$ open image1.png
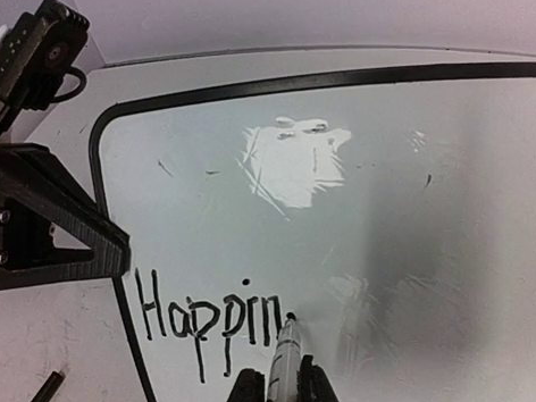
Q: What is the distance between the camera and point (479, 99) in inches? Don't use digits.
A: five inches
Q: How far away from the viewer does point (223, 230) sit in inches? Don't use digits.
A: six inches
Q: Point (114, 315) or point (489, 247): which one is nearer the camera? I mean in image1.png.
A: point (489, 247)
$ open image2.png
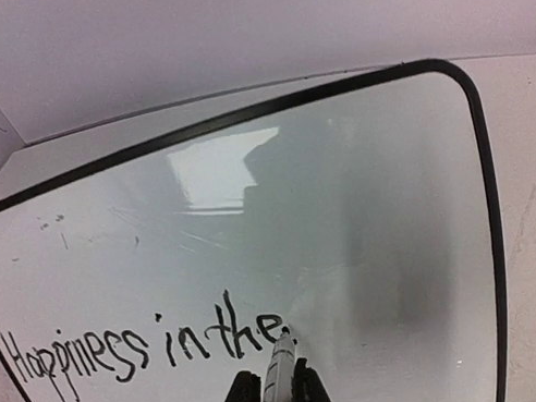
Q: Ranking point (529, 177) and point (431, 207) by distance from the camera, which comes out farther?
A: point (529, 177)
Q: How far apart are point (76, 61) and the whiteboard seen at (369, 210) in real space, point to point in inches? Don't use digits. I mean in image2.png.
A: twenty-seven inches
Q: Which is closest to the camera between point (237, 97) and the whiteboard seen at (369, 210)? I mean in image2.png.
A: the whiteboard seen at (369, 210)
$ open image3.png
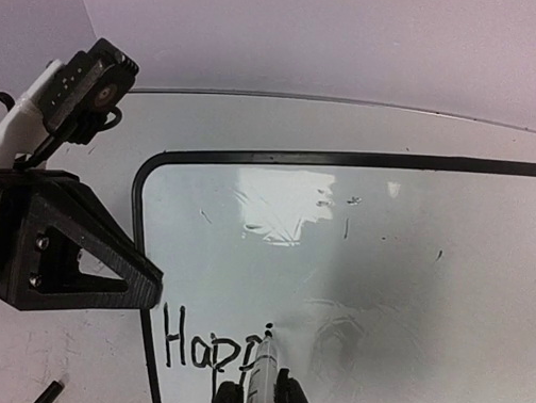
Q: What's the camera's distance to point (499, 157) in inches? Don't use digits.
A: sixteen inches
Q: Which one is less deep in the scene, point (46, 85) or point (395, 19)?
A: point (46, 85)
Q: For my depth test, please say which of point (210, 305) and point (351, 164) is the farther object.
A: point (210, 305)
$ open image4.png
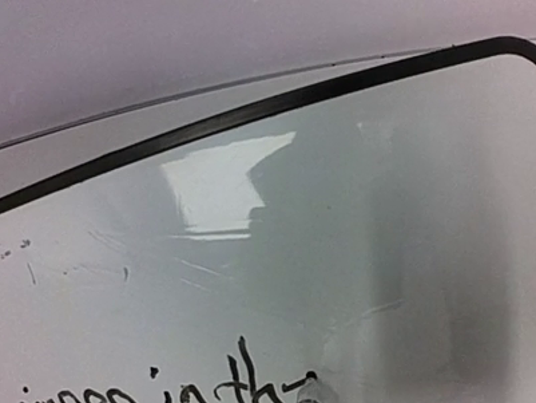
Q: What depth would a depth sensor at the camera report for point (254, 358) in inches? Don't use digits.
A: six inches
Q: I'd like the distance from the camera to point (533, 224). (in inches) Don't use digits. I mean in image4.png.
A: five inches
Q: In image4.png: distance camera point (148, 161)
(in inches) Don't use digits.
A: six inches
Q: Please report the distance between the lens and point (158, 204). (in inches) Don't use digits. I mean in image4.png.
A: six inches
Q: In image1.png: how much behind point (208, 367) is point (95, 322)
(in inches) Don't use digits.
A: six inches
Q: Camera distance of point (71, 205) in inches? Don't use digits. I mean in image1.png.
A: six inches
